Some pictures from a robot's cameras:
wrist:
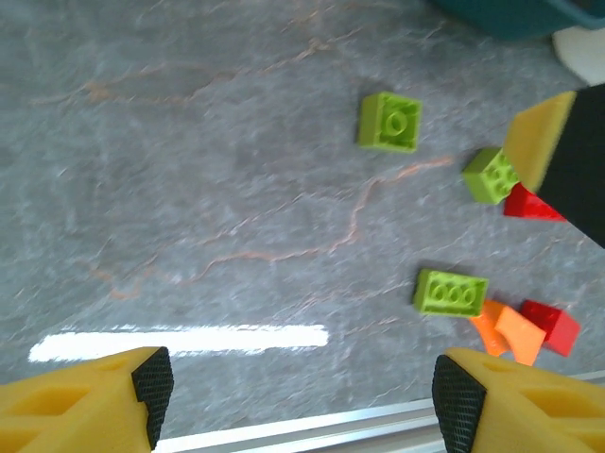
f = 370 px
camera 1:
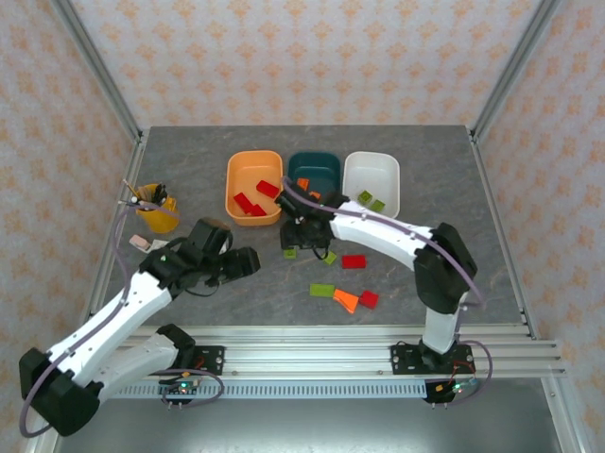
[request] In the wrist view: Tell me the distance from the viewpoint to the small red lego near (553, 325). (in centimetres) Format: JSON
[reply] {"estimate_cm": 31.3}
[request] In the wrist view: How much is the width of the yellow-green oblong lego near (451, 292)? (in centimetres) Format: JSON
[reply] {"estimate_cm": 3.1}
